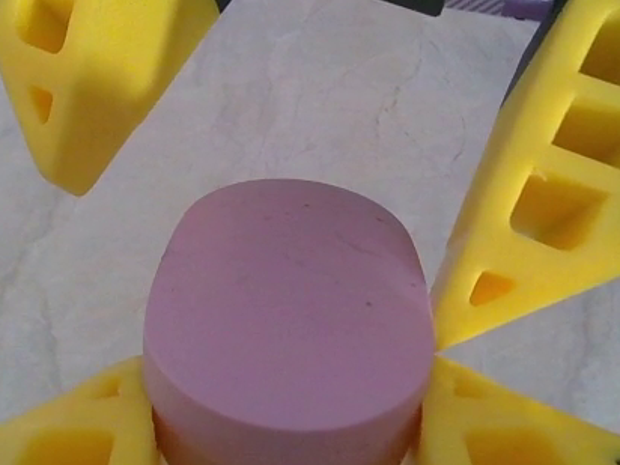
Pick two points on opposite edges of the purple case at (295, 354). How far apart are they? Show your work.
Real size ≈ 3.5 cm
Endpoints: (143, 354), (432, 354)
Apparent size = 432 - 143 = 289 px
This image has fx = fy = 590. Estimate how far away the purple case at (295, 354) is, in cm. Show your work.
Distance = focal length * real size / apparent size = 590 * 3.5 / 289 = 7.1 cm
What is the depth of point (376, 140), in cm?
45.2
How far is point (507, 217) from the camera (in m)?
0.08
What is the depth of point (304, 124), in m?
0.46
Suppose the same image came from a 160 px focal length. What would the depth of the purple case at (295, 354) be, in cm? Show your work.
Distance = focal length * real size / apparent size = 160 * 3.5 / 289 = 1.9 cm
